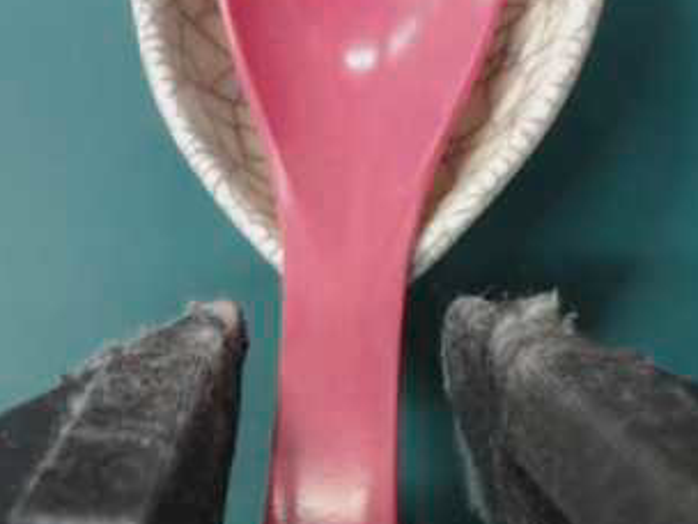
> Say the depth of point <260, 368>. [millimeters]
197 mm
> Please determine how far apart point <260, 368> and point <150, 320> are. [millimeters]
17 mm
> What is the depth value of point <419, 49>, in millimeters?
196 mm
> How much is the distance from point <419, 49> to point <657, 210>, in millimeters?
40 mm
> How far away does point <678, 350> sit from the point where this was shot, in millimeters?
197 mm
